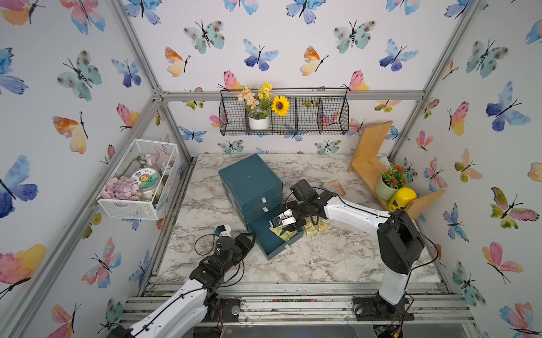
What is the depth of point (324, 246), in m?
0.90
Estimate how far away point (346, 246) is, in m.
0.91
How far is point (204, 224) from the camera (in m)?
0.97
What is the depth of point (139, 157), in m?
0.78
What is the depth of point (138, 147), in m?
0.77
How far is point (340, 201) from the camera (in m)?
0.62
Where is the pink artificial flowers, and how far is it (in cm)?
(123, 187), 60.6 cm
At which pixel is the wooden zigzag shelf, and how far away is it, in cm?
(367, 168), 109.6 cm
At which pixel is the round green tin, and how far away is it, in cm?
(148, 179), 66.6 cm
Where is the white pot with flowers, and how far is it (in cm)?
(261, 109), 92.7 cm
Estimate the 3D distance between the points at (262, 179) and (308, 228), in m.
0.31
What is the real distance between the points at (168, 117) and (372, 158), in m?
1.04
